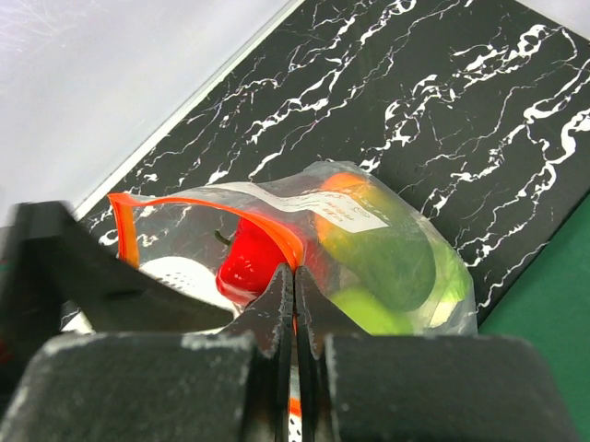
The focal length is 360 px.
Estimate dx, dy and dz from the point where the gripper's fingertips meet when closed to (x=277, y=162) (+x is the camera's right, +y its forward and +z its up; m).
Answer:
(-0.025, 0.305, 0.098)

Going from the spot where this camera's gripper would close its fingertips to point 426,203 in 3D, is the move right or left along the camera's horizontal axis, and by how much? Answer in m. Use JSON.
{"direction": "right", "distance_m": 0.141}

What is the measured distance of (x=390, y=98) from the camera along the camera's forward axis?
433 millimetres

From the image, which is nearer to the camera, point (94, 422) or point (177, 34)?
point (94, 422)

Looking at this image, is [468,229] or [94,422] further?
[468,229]

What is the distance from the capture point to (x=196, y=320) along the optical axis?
19.5 cm

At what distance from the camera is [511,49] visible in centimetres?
40.8

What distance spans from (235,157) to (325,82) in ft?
0.50

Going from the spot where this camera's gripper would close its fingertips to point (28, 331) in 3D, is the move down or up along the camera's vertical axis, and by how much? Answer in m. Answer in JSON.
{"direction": "down", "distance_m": 0.021}

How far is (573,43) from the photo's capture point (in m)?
0.39

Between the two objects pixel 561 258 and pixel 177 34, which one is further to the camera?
pixel 177 34

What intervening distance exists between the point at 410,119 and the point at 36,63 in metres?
0.43

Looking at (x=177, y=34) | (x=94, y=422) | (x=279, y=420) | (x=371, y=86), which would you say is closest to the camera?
(x=94, y=422)

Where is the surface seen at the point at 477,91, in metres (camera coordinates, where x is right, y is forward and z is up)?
(0.204, 0.406, 0.152)

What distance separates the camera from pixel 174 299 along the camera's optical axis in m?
0.19

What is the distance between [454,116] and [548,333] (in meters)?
0.24

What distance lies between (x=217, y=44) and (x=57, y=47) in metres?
0.21

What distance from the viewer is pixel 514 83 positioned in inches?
15.64

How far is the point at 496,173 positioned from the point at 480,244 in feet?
0.26

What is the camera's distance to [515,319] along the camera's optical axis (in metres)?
0.32

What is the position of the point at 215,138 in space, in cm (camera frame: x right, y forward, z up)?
(-11.3, 48.9, 11.7)

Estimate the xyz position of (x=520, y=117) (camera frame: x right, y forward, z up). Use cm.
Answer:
(24.0, 38.7, 11.7)

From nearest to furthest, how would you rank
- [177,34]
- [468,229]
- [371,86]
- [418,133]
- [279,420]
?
[279,420] < [468,229] < [418,133] < [371,86] < [177,34]

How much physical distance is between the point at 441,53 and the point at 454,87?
0.05m

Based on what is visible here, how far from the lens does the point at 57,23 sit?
391mm

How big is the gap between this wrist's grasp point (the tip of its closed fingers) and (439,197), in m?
0.29

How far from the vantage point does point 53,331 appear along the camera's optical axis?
5.85 inches
